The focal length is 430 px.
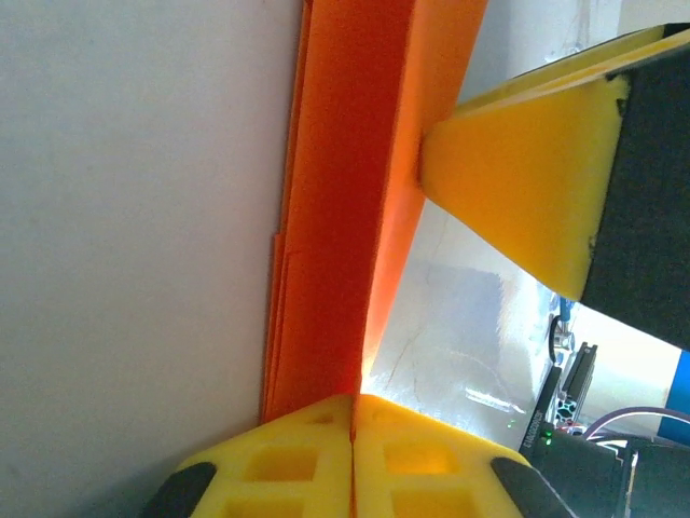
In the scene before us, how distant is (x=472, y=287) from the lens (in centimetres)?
17.6

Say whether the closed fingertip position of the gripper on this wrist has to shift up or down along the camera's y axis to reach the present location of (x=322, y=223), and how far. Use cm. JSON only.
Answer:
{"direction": "up", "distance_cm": 4.1}

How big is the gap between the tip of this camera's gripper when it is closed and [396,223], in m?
0.044

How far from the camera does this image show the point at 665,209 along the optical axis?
0.203 feet

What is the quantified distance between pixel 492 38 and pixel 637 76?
0.097m

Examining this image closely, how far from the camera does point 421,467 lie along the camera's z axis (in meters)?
0.072

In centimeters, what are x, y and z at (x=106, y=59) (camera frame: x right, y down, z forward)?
(-2.8, -2.3, 4.9)

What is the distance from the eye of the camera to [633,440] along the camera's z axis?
355mm

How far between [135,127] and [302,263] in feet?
0.121

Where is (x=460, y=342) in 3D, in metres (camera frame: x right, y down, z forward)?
(0.048, 0.035, 0.175)

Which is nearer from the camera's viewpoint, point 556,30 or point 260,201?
point 260,201

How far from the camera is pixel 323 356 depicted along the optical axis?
86mm

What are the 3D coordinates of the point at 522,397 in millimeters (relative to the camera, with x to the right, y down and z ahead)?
(138, 109, 329)

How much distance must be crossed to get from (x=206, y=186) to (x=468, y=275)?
0.417 ft

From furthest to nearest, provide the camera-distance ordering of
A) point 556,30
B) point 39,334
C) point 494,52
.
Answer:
point 556,30 > point 494,52 > point 39,334

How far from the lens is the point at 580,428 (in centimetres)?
47.5

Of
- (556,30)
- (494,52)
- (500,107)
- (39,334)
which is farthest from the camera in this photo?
(556,30)

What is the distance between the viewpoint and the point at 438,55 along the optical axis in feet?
0.305

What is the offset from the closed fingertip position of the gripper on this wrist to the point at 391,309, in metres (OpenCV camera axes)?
(0.011, -0.021, 0.026)

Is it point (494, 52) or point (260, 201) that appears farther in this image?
point (494, 52)

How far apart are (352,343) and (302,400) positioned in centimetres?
1.5

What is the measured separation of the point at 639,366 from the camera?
2.032 feet

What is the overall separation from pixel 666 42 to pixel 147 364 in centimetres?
12.7

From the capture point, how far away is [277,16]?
0.068 meters

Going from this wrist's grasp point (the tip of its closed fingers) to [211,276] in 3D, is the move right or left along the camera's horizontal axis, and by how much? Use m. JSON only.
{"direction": "left", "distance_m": 0.023}

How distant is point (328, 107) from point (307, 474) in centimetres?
6.3

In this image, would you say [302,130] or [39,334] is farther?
[302,130]
